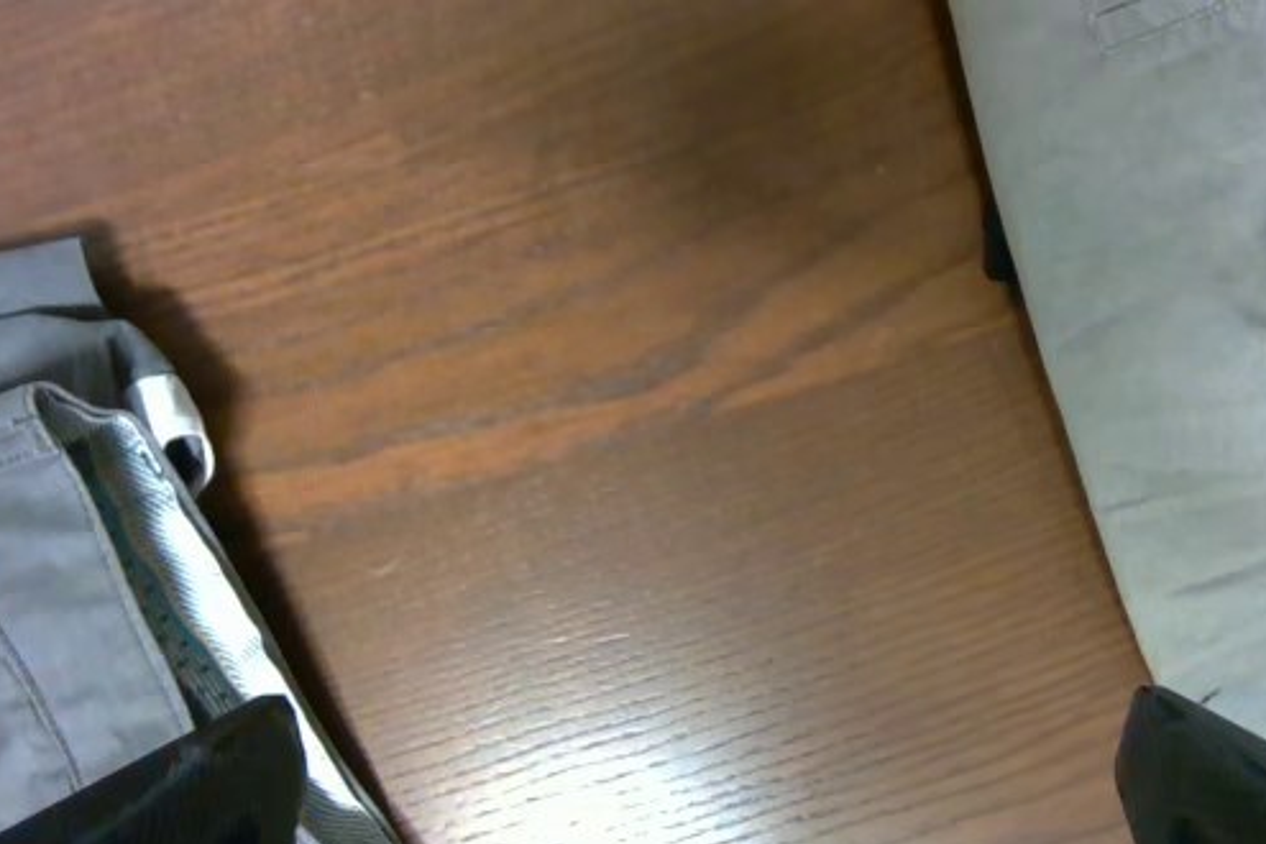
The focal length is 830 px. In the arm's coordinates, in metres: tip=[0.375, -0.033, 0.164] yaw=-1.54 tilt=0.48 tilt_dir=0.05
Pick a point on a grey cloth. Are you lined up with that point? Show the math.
Grey cloth: at (83, 638)
Going straight down, the gripper lands at: (711, 592)
Gap right in the picture ~ -0.207 m
Gap up in the picture ~ -0.018 m
Picture right, in the arm's axes = (cos(yaw), sin(yaw)) = (cos(-1.54), sin(-1.54)) = (0.031, -1.000)
Picture up, in the arm's axes = (-sin(yaw), cos(yaw)) = (1.000, 0.031)
Move = gap right * picture right + gap up * picture up = -0.207 * (0.031, -1.000) + (-0.018) * (1.000, 0.031) = (-0.024, 0.206) m
Target = tip + move = (0.375, -0.033) + (-0.024, 0.206) = (0.351, 0.173) m
Length of the move = sqrt((-0.024)**2 + 0.206**2) = 0.207 m
Lined up (within 0.02 m)? 0.207 >= 0.02, so no
